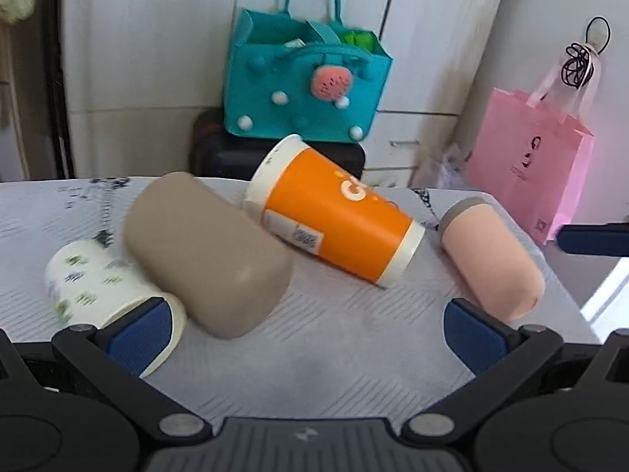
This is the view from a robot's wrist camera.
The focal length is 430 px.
direction to move the orange cup at (299, 196) to reach the pink bag at (534, 149), left or right: right
Left/right direction to push the pink bag at (534, 149) to the black case at (217, 152): left.
Pushing the pink bag at (534, 149) to the orange cup at (299, 196) moves it, in depth from the camera, closer
toward the orange cup at (299, 196), the camera-relative depth direction for the black case at (217, 152): closer
